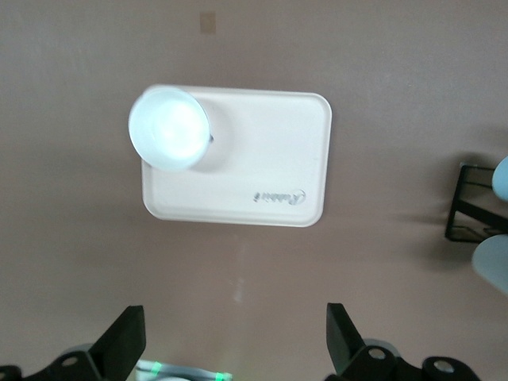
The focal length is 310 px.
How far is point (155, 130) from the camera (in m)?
0.490
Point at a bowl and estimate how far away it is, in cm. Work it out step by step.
Position in the image: (167, 128)
Opposite edges: (169, 86), (169, 170)
Span in pixels = 170 - 86 = 84 px
Real span ≈ 12.4 cm
Depth = focal length * real span / span in pixels = 310 * 12.4 / 84 = 45.8 cm
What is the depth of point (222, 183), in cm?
52.5
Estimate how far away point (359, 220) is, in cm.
53.3
